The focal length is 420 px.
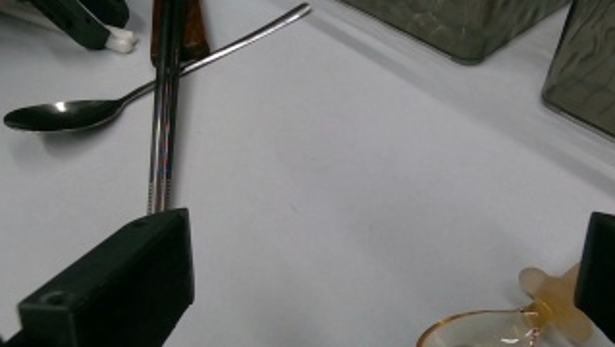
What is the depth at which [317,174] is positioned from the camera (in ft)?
0.616

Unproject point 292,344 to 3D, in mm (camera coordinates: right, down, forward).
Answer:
(-5, 57, 138)

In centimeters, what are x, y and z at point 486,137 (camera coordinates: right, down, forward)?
(8.3, -1.7, 18.9)

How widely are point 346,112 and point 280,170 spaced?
0.048 m

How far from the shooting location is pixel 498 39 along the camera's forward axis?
0.224 m

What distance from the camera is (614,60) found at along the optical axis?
163mm

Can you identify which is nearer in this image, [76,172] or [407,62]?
[76,172]

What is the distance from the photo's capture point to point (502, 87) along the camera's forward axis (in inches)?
8.29

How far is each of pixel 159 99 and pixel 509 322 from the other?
0.633ft

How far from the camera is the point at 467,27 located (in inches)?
8.39

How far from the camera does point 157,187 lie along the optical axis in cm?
19.2

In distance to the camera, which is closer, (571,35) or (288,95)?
(571,35)

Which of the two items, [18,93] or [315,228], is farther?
[18,93]

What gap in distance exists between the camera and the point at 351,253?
158 millimetres

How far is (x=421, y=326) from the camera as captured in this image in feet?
0.446

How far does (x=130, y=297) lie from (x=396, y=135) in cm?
15.3

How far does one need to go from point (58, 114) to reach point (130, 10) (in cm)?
13.0

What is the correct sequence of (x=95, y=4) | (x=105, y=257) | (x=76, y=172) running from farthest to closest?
1. (x=95, y=4)
2. (x=76, y=172)
3. (x=105, y=257)

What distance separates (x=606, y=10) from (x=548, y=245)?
9.4 centimetres

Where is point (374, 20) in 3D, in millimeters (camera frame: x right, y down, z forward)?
(43, -97, 267)

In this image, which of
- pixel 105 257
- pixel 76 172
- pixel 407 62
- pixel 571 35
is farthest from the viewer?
pixel 407 62

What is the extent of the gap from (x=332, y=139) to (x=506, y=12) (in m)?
0.115

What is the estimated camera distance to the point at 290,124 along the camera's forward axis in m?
0.212
